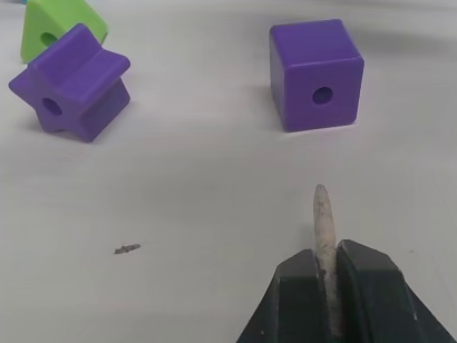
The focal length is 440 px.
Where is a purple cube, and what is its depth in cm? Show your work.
Pixel: (315, 74)
Opposite edges: (312, 21), (322, 129)
Size in the image = √((322 − 312)² + (129 − 21)²) = 108 px
Actual size ≈ 4.0 cm
Distance from the camera = focal length × actual size ÷ size in the image = 440 × 4.0 ÷ 108 = 16.3 cm
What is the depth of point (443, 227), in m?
0.14
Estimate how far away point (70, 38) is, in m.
0.15
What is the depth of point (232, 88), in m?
0.18
